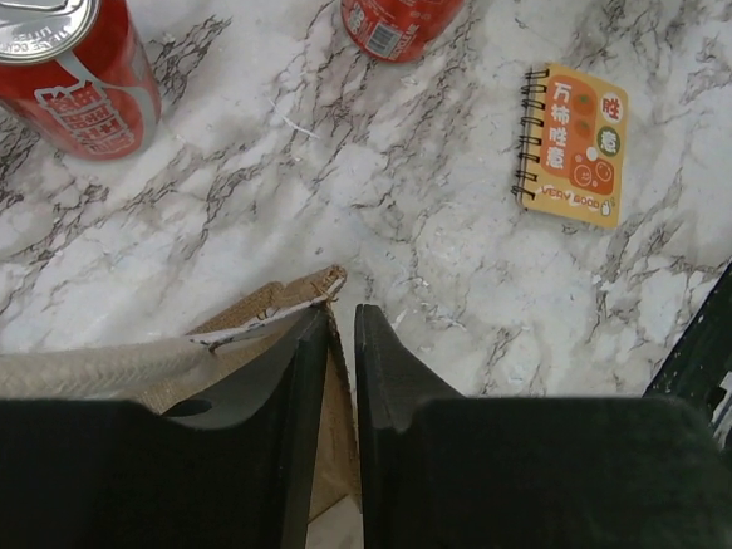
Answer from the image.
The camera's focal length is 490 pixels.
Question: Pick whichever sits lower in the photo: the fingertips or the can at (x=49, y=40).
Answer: the fingertips

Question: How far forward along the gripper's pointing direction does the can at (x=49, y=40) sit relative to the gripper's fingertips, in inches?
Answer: 3.1 in

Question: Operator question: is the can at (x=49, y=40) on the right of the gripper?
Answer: no

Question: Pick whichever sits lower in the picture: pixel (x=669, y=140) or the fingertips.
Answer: the fingertips

